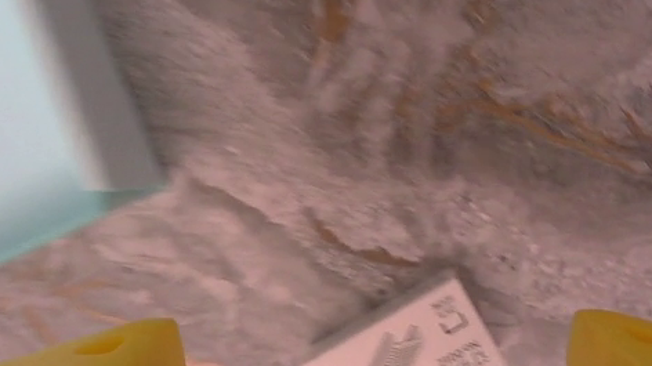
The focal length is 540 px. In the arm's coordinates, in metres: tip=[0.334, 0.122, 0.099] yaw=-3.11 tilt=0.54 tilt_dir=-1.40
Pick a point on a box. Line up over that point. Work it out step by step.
Box: pixel (424, 348)
Going straight down, the gripper lands at: (394, 267)
Gap right in the image ≈ 0.008 m
Gap up in the image ≈ -0.022 m
Image right, in the arm's axes = (cos(yaw), sin(yaw)) = (cos(-3.11), sin(-3.11)) = (-1.000, -0.032)
Image up, in the arm's axes = (-sin(yaw), cos(yaw)) = (0.032, -1.000)
Move = gap right * image right + gap up * image up = 0.008 * (-1.000, -0.032) + (-0.022) * (0.032, -1.000) = (-0.009, 0.022) m
New position = tip + move = (0.334, 0.122) + (-0.009, 0.022) = (0.325, 0.144) m
Distance to move = sqrt((-0.009)^2 + 0.022^2) = 0.024 m
Already lined up (within 0.02 m)? 0.024 >= 0.02, so no
